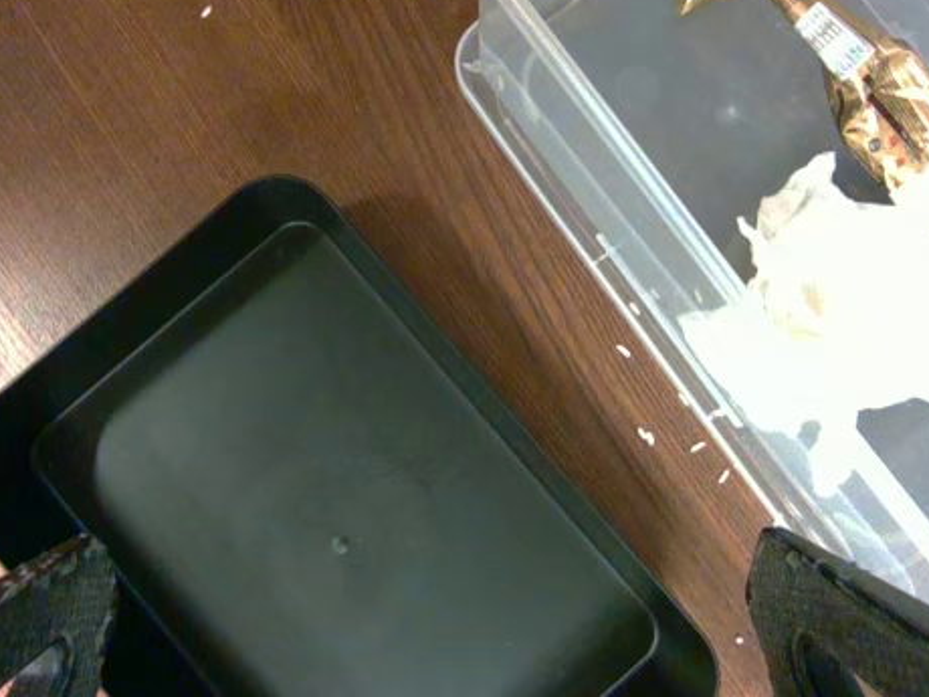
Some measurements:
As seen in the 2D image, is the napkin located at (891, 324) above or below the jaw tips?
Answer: above
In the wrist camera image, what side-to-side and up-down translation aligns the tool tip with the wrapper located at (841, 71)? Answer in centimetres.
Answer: 16 cm right and 5 cm up
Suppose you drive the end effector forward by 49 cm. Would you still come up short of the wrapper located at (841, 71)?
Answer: no
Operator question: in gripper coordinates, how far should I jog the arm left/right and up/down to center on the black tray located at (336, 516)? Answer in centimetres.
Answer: 4 cm left and 13 cm down
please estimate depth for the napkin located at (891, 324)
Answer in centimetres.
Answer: 27 cm
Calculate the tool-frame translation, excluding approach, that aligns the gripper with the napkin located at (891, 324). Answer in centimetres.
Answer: 19 cm right and 4 cm down
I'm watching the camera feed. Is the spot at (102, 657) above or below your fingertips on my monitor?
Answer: below
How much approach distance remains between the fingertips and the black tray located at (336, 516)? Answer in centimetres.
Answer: 16 cm
